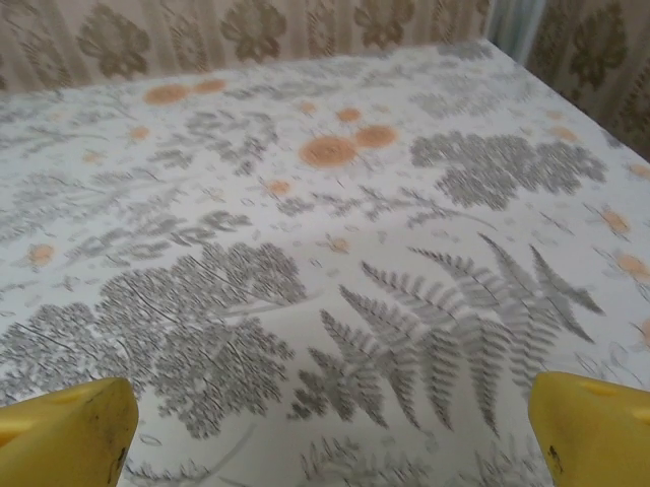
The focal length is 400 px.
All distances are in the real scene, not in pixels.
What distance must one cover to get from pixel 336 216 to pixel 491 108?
18.3cm

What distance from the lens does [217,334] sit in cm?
19.0

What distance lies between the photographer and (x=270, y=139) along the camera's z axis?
0.307 m

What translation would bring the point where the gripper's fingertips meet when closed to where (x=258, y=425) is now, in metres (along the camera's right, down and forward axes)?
(-0.029, 0.039, 0.067)

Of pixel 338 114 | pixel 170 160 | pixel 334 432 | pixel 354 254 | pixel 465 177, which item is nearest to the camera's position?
pixel 334 432

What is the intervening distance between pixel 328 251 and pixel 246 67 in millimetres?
268

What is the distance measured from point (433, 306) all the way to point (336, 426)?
75mm

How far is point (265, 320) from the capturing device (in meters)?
0.195

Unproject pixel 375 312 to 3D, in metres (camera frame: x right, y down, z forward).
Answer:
(0.023, 0.034, 0.196)

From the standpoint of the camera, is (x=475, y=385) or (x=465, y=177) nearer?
(x=475, y=385)

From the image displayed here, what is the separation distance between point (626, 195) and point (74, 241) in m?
0.343

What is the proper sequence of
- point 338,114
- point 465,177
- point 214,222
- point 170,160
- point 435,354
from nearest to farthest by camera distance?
point 435,354, point 214,222, point 465,177, point 170,160, point 338,114

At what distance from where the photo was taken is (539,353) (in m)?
0.177

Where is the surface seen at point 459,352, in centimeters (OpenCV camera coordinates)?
(6.0, 5.0, 17.9)

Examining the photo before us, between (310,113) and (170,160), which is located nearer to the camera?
(170,160)

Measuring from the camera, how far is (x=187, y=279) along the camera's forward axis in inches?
8.43

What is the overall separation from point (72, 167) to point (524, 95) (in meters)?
0.370

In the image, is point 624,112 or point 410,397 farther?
point 624,112

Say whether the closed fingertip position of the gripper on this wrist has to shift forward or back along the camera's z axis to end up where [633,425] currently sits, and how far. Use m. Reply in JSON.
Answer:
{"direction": "back", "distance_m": 0.028}

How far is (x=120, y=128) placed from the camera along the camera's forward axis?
0.326 m

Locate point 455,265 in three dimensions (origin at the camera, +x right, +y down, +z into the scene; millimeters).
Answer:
(69, 12, 215)

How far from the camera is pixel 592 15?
0.357 m

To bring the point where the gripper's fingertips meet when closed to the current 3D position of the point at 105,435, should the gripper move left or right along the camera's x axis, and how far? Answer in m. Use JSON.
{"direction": "left", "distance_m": 0.048}

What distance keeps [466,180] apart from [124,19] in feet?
1.191

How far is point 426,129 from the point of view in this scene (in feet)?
1.016

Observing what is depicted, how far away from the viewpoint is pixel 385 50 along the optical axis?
45.7cm

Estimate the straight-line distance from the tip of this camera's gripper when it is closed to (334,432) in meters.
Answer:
0.076
